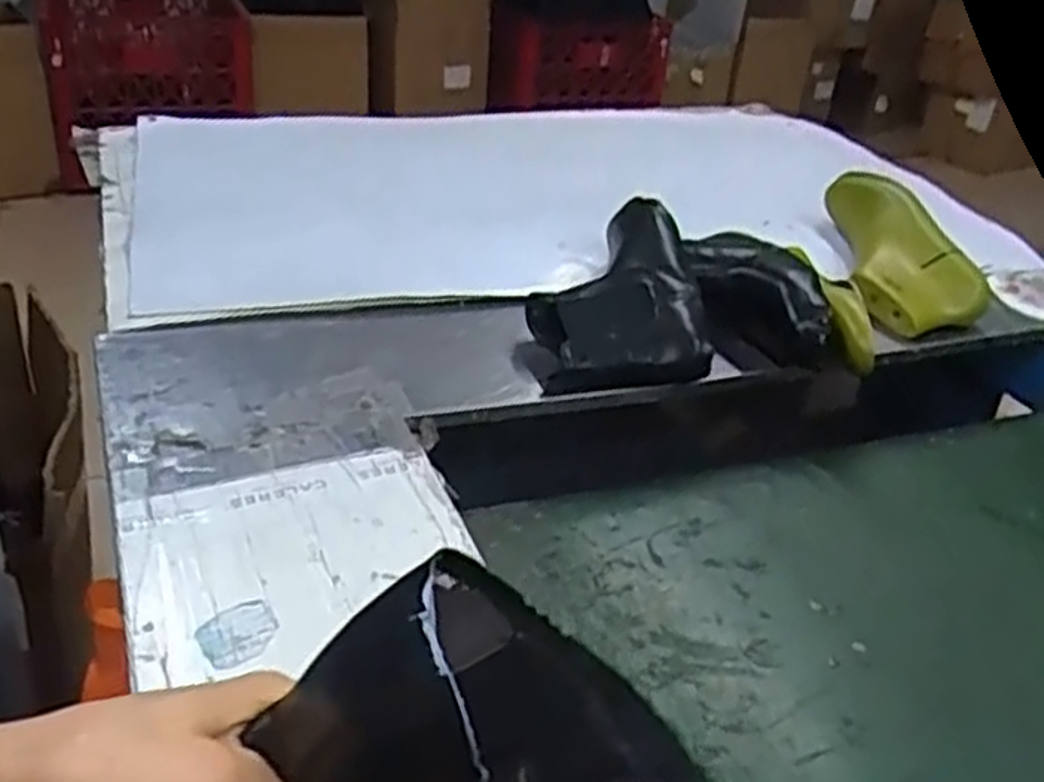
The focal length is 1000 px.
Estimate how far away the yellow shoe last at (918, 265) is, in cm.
115.1
